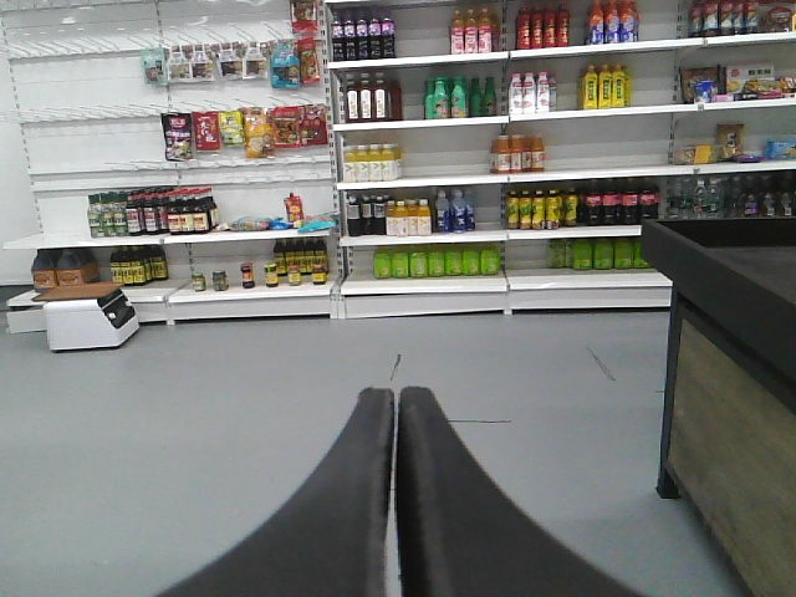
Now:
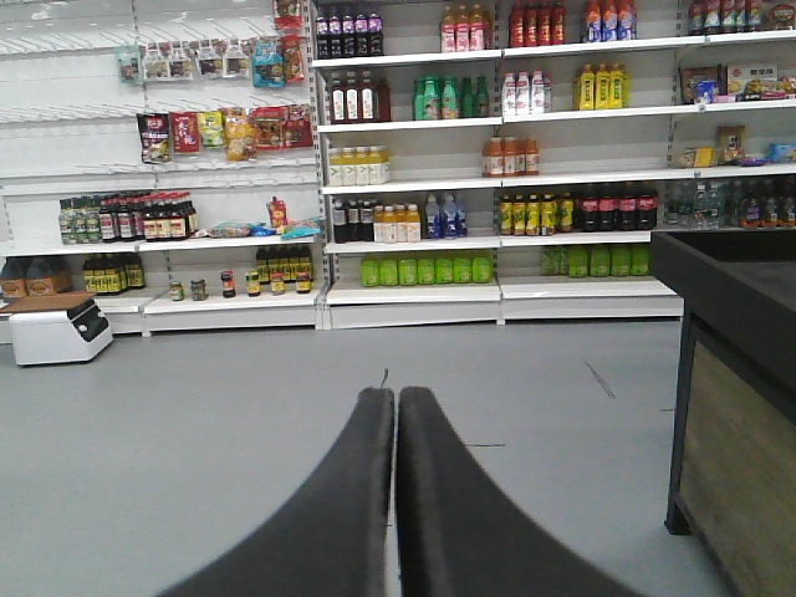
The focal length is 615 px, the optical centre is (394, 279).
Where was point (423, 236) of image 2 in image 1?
[433, 230]
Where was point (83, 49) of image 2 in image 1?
[111, 51]
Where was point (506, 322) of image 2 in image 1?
[513, 312]
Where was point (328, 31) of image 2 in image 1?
[343, 34]
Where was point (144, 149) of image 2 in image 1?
[168, 147]
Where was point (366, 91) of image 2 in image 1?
[379, 91]
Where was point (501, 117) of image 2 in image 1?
[508, 116]
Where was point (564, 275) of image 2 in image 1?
[568, 267]
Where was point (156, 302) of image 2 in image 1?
[179, 293]
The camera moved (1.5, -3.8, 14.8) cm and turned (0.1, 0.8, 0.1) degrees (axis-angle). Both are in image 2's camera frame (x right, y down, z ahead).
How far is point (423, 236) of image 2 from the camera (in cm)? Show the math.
In image 1: (433, 230)
Lens distortion: small
With the camera's turn undone = (433, 230) rotated by (-0.1, -0.8, -0.1) degrees = (424, 231)
Disparity in y = 231 - 236 = -5 px, too small to triangulate
Depth: about 315.5 cm
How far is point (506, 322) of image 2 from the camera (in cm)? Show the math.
In image 1: (513, 312)
Lens distortion: small
With the camera's turn undone = (513, 312) rotated by (-0.1, -0.8, -0.1) degrees = (504, 313)
Disparity in y = 313 - 322 = -9 px, too small to triangulate
Depth: about 306.5 cm
